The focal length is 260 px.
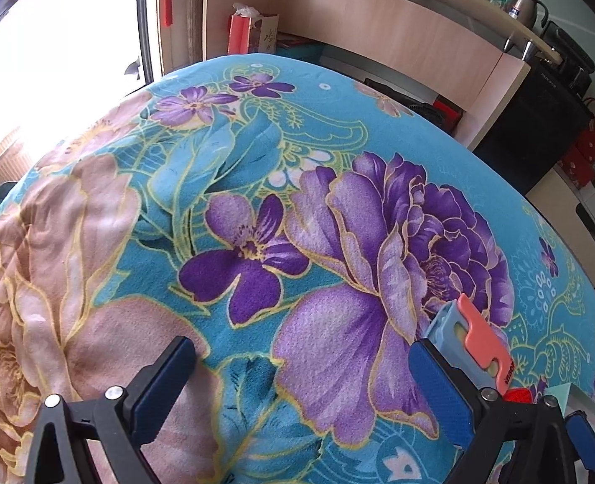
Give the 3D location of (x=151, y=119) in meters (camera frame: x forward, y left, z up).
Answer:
(0.175, 0.123, 0.107)

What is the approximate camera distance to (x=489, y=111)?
596 mm

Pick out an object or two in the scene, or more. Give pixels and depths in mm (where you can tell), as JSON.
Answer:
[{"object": "cloth", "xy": [253, 144], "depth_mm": 178}, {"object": "bright window", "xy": [44, 52]}, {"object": "case", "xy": [473, 339], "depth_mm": 114}]

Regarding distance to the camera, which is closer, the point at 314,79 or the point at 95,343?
the point at 95,343

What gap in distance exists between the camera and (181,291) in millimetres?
116

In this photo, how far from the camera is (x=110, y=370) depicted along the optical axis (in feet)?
0.284

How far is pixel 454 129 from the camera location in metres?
1.046

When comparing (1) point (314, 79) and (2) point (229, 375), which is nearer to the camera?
(2) point (229, 375)

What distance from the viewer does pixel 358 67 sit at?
1230 millimetres

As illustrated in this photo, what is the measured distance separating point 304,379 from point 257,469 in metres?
0.050

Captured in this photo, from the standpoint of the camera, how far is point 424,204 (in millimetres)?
181

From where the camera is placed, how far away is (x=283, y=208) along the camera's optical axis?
0.499ft

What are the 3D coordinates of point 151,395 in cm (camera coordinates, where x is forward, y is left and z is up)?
(6.5, 5.0, -5.1)

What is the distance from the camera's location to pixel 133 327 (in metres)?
0.100

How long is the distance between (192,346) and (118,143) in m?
0.162

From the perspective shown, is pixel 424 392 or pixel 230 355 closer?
pixel 424 392

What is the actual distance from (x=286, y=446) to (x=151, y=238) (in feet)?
0.411

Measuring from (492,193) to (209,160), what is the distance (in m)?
0.271
